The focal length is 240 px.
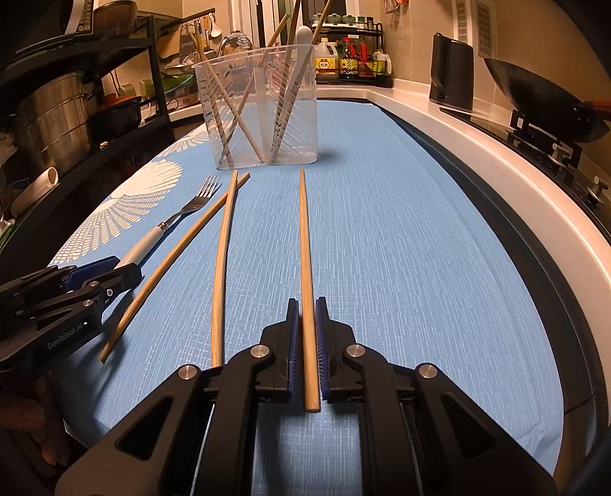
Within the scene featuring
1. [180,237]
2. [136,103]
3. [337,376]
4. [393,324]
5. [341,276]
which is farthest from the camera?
[136,103]

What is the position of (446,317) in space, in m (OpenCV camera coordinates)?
(0.085, 0.040, 0.118)

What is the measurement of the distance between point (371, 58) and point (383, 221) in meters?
1.28

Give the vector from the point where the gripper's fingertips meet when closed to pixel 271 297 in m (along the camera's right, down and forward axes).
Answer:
(-0.021, -0.008, 0.009)

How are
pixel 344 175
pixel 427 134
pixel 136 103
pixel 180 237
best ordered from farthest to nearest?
pixel 136 103 → pixel 427 134 → pixel 344 175 → pixel 180 237

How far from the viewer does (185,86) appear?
3.178 feet

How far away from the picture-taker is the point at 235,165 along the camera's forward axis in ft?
0.96

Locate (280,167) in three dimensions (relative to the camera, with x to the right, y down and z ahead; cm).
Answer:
(-3.0, -10.3, 28.0)

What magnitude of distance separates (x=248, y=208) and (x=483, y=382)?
22.5 centimetres

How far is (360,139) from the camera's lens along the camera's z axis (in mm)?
344

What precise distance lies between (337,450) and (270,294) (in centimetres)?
9.6

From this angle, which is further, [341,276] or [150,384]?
[341,276]

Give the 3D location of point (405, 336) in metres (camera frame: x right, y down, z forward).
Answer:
(0.055, 0.047, 0.114)

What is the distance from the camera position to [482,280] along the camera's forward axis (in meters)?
0.13

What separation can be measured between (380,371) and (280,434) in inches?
2.32

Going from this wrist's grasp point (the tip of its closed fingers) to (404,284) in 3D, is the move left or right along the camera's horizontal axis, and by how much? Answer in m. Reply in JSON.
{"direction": "right", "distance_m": 0.062}

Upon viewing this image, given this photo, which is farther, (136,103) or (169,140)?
(169,140)

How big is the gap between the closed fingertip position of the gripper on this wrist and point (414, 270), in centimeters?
7.9

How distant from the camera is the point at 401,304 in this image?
129mm

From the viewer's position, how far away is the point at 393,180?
0.24m

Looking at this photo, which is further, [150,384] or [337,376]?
[150,384]

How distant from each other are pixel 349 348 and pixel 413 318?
0.07 meters

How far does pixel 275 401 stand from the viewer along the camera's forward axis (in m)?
0.06

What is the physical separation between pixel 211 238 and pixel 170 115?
0.94 metres

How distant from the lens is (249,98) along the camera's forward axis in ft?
0.77

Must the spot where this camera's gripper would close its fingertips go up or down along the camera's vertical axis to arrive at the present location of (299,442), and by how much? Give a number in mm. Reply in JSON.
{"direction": "down", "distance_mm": 48}

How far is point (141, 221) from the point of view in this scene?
220mm
